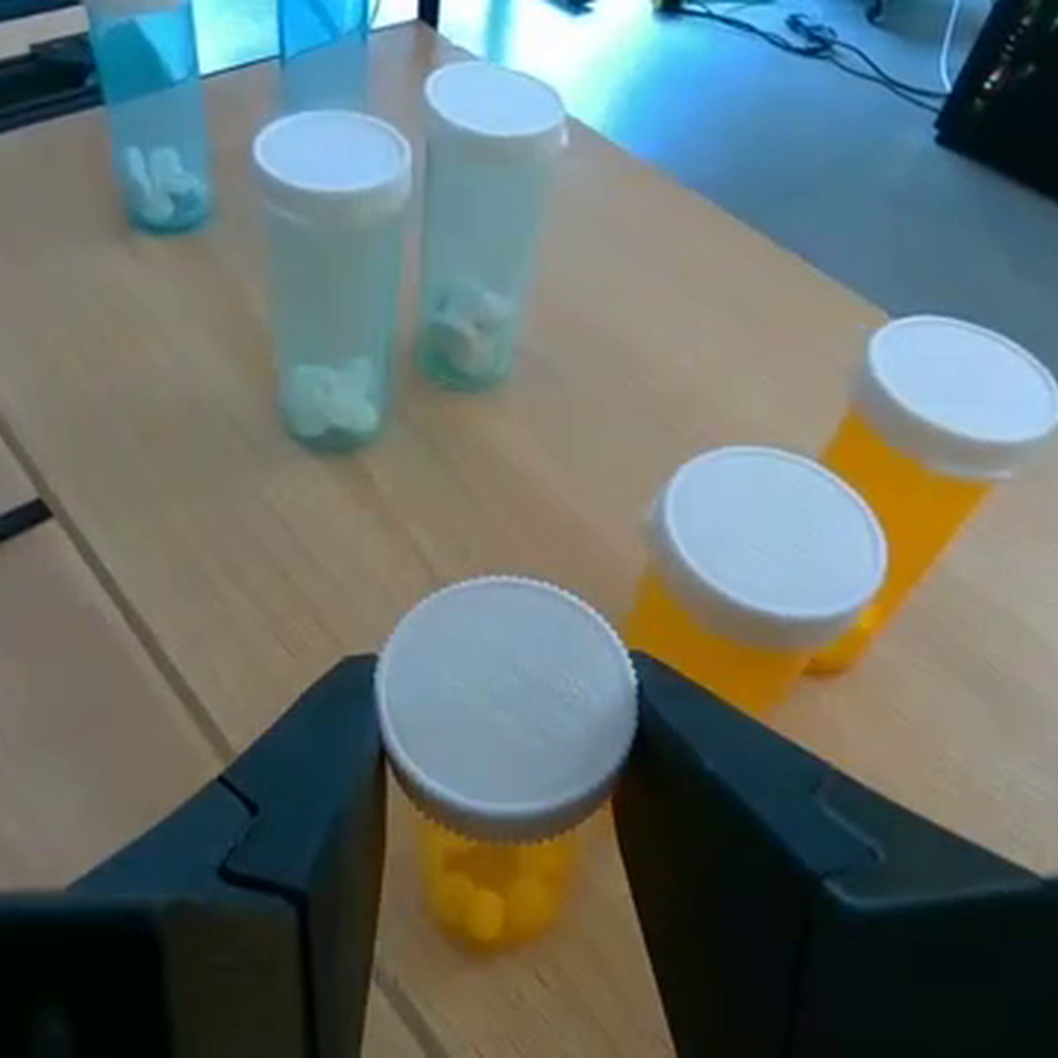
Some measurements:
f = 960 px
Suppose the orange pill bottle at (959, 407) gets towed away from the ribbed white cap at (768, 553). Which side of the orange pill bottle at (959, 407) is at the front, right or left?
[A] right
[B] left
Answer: A
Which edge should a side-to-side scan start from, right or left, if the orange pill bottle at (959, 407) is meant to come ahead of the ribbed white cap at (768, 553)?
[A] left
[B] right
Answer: B
